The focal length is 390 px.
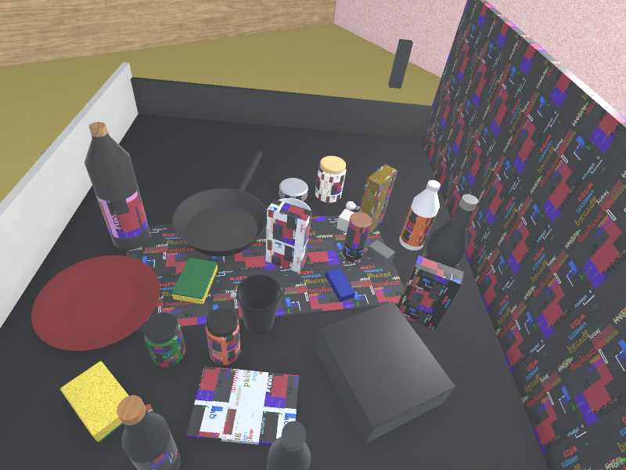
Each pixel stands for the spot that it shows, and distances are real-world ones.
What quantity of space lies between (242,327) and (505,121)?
77.3 cm

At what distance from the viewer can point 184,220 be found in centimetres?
102.6

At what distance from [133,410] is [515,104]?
3.112 feet

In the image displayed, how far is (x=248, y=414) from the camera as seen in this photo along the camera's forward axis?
0.70 metres

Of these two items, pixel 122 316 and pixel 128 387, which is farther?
pixel 122 316

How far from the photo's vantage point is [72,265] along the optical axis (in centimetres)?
90.6

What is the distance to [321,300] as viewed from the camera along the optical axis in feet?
2.98

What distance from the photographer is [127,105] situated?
131.1 cm

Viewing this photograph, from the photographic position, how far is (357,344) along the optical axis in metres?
0.75

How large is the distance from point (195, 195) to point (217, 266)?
241mm

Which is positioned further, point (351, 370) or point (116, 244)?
point (116, 244)

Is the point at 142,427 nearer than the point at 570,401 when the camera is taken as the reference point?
Yes

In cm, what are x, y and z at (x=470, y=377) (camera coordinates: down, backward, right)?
(29.5, -80.8, 32.6)

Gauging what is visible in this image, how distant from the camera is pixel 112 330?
0.79 m

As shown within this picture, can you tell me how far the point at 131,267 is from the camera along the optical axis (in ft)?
2.96

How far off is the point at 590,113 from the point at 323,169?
0.61 m

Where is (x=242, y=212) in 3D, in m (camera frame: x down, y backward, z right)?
(-0.062, -1.088, -0.197)
